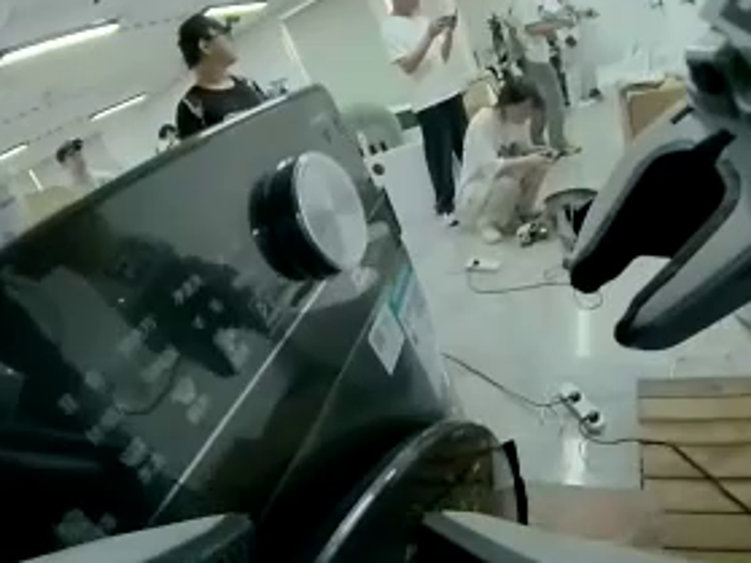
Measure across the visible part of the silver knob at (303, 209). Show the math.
Physical size ≈ 5.8 cm
Edges: (286, 163), (328, 276)
Size in pixels = √((328 - 286)² + (276 - 163)²) = 121 px
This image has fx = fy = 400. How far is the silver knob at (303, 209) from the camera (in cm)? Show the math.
Depth = focal length · physical size / size in pixels = 400 · 5.8 / 121 = 19.2 cm
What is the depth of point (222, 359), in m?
0.15
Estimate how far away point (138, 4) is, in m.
3.29
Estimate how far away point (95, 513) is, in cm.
10.3
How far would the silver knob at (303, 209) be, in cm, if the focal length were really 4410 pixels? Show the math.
Depth = focal length · physical size / size in pixels = 4410 · 5.8 / 121 = 211.4 cm
